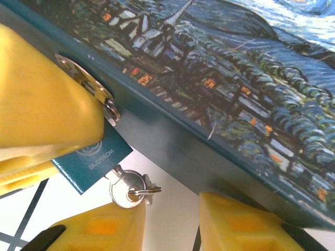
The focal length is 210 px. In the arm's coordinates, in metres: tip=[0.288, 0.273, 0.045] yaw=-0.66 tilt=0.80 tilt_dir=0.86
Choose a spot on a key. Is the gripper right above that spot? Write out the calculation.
Key: pixel (125, 190)
Going straight down, the gripper lands at: (168, 202)
Gap right in the picture ≈ -0.018 m
Gap up in the picture ≈ 0.005 m
Picture right, in the arm's axes = (cos(yaw), sin(yaw)) = (cos(-0.66), sin(-0.66)) = (0.790, -0.613)
Picture up, in the arm's axes = (-sin(yaw), cos(yaw)) = (0.613, 0.790)
Move = gap right * picture right + gap up * picture up = -0.018 * (0.790, -0.613) + 0.005 * (0.613, 0.790) = (-0.011, 0.015) m
New position = tip + move = (0.288, 0.273) + (-0.011, 0.015) = (0.277, 0.288) m
Length of the move = sqrt((-0.011)^2 + 0.015^2) = 0.019 m
Lined up (within 0.02 m)? 0.019 < 0.02, so yes
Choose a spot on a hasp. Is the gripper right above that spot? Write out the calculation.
Hasp: pixel (86, 83)
Going straight down, the gripper lands at: (168, 202)
Gap right in the picture ≈ -0.031 m
Gap up in the picture ≈ 0.039 m
Picture right, in the arm's axes = (cos(yaw), sin(yaw)) = (cos(-0.66), sin(-0.66)) = (0.790, -0.613)
Picture up, in the arm's axes = (-sin(yaw), cos(yaw)) = (0.613, 0.790)
Move = gap right * picture right + gap up * picture up = -0.031 * (0.790, -0.613) + 0.039 * (0.613, 0.790) = (-0.001, 0.050) m
New position = tip + move = (0.288, 0.273) + (-0.001, 0.050) = (0.287, 0.323) m
Length of the move = sqrt((-0.001)^2 + 0.050^2) = 0.050 m
Lined up (within 0.02 m)? 0.050 >= 0.02, so no
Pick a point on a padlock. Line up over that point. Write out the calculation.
Padlock: pixel (91, 159)
Going straight down, the gripper lands at: (168, 202)
Gap right in the picture ≈ -0.029 m
Gap up in the picture ≈ 0.014 m
Picture right, in the arm's axes = (cos(yaw), sin(yaw)) = (cos(-0.66), sin(-0.66)) = (0.790, -0.613)
Picture up, in the arm's axes = (-sin(yaw), cos(yaw)) = (0.613, 0.790)
Move = gap right * picture right + gap up * picture up = -0.029 * (0.790, -0.613) + 0.014 * (0.613, 0.790) = (-0.014, 0.029) m
New position = tip + move = (0.288, 0.273) + (-0.014, 0.029) = (0.274, 0.302) m
Length of the move = sqrt((-0.014)^2 + 0.029^2) = 0.032 m
Lined up to begin with (within 0.02 m)? 0.032 >= 0.02, so no
